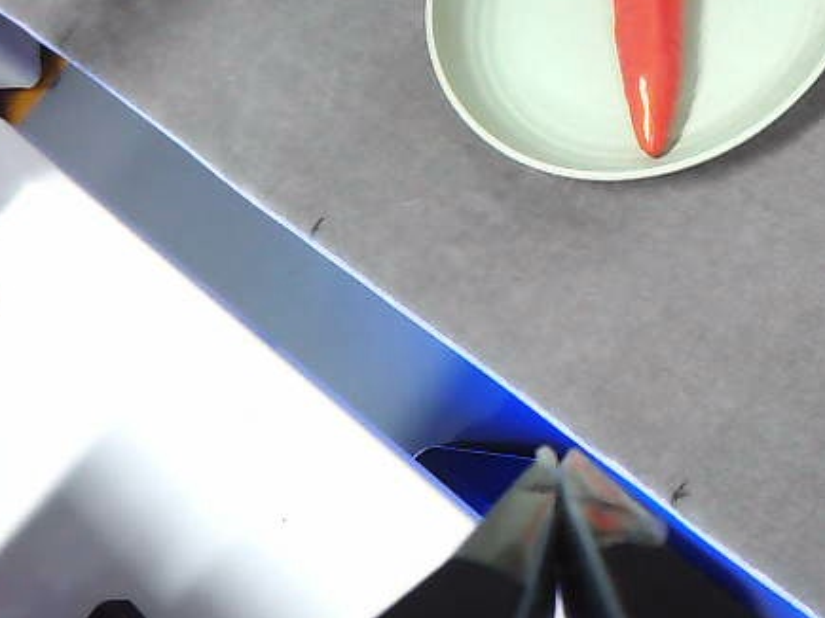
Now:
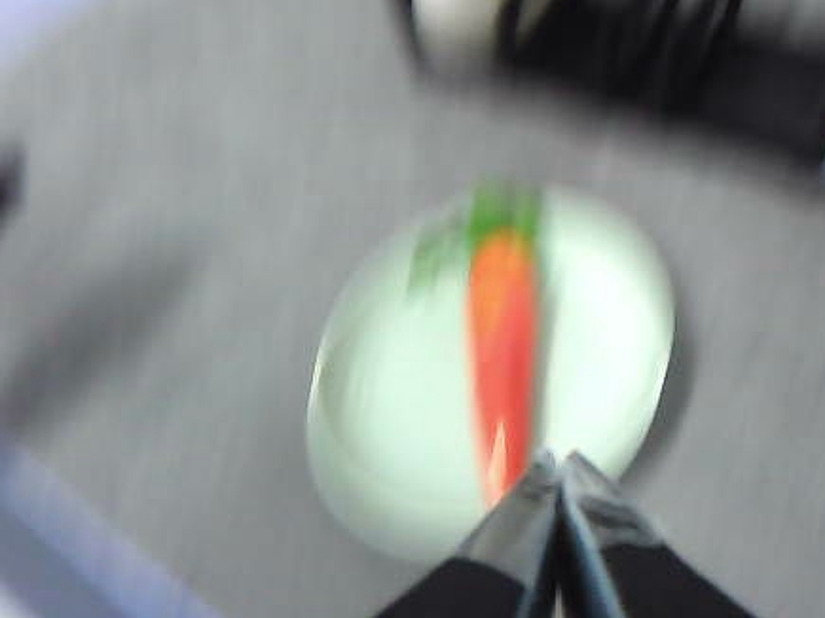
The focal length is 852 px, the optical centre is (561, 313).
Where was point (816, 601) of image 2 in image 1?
out of view
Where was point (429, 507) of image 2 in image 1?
[564, 154]
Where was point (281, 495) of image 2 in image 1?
[402, 136]
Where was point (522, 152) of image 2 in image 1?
out of view
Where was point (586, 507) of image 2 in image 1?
on the gripper
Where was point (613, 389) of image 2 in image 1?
[786, 21]
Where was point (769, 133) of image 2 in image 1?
out of view
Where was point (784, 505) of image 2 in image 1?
out of view
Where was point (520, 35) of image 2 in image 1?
out of view
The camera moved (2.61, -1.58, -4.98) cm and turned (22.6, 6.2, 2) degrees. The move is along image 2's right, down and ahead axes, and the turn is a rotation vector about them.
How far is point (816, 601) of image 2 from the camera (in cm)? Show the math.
Same point in image 1: out of view, so can't triangulate
Depth by eye ≈ 37.8 cm
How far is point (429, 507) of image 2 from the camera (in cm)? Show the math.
Same point in image 1: (564, 154)
Lens distortion: small
With the camera's turn undone = (564, 154) rotated by (-22.6, -6.2, -2) degrees = (470, 497)
Parallax in x = 470 − 429 = 41 px
Pixels from centre = 470 − 561 = -91 px
Depth = (focal length × move right − pixels from centre × move ahead) ÷ parallax = (852 × 2.61 − (-91) × (-4.98)) ÷ 41 = (2223.72 − 453.18) ÷ 41 = 1770.54 ÷ 41 = 43.2 cm
